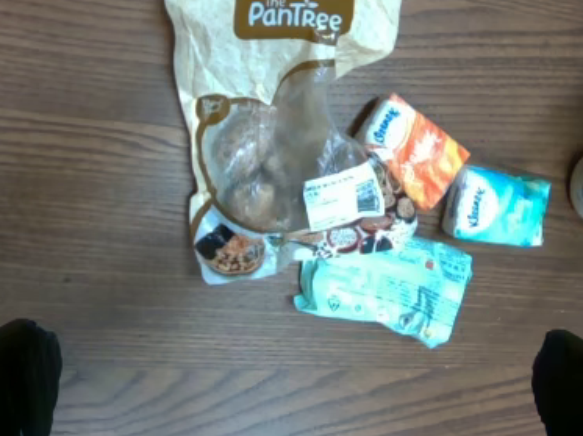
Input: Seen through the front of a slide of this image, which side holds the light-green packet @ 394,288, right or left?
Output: right
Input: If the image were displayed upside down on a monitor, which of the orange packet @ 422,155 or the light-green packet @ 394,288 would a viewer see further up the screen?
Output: the light-green packet
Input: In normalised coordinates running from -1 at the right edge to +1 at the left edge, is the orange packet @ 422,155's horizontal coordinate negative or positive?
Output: negative
